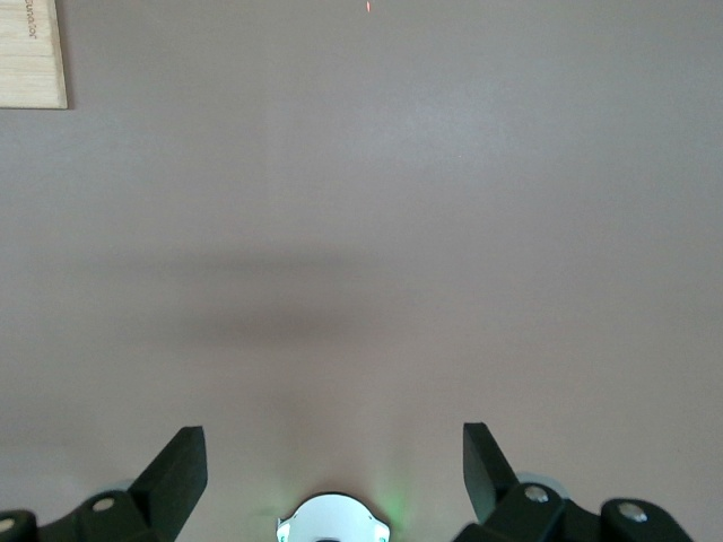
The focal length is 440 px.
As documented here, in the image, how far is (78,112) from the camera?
604 millimetres

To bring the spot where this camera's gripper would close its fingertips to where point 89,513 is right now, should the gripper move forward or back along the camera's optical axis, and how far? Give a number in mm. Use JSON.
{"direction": "back", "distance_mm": 63}

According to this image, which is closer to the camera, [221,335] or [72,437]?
[221,335]

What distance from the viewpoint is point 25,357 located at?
0.688 m

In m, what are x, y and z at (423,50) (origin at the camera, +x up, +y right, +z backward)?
(0.297, 0.078, -0.580)

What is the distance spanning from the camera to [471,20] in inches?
22.48

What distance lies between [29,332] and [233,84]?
1.641 ft

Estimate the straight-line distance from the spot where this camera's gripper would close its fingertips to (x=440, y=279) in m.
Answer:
0.503

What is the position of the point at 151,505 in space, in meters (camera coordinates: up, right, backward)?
(-0.061, -0.056, -0.114)

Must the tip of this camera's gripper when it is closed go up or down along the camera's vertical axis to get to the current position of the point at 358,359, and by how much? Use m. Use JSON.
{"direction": "down", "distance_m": 0.075}

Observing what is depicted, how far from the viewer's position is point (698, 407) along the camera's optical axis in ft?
2.248

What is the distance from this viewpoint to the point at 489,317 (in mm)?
660

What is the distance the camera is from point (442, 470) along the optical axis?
719mm

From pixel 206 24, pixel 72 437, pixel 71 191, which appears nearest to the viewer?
pixel 206 24

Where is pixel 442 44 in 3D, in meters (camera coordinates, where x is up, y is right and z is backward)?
(0.304, 0.104, -0.578)

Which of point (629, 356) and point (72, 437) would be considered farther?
point (72, 437)

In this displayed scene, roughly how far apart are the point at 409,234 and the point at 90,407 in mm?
584

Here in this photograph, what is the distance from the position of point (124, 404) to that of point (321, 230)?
0.432m

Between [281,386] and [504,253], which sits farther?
[281,386]

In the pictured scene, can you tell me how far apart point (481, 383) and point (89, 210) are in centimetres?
64.5

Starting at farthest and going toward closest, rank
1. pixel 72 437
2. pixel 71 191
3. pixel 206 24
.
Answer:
pixel 72 437 → pixel 71 191 → pixel 206 24

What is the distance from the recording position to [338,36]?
0.578 meters

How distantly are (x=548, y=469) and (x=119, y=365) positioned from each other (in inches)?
28.15

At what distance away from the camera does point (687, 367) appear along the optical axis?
2.202 feet

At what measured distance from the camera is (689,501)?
28.46 inches

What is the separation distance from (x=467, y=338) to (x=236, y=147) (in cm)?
43.8

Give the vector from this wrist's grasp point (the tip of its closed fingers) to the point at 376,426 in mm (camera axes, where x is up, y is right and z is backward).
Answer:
(-188, 31, -540)
